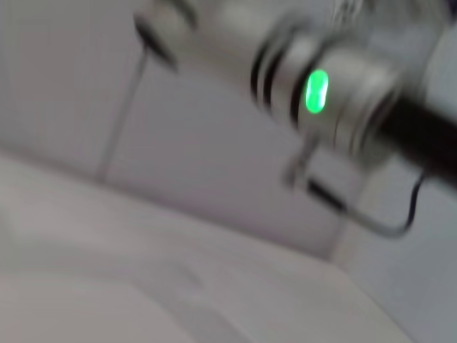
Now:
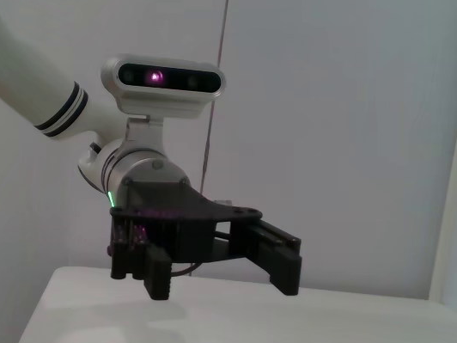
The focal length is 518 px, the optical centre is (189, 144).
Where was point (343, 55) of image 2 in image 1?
out of view
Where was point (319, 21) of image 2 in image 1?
out of view
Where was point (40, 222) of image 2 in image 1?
out of view
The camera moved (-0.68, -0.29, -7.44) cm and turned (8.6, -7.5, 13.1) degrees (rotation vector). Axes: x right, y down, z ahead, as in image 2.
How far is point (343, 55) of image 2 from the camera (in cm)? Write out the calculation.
Match in image 1: out of view, so can't triangulate
Depth: about 74.3 cm
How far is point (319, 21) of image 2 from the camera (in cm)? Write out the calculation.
Match in image 1: out of view, so can't triangulate
Depth: about 73.3 cm
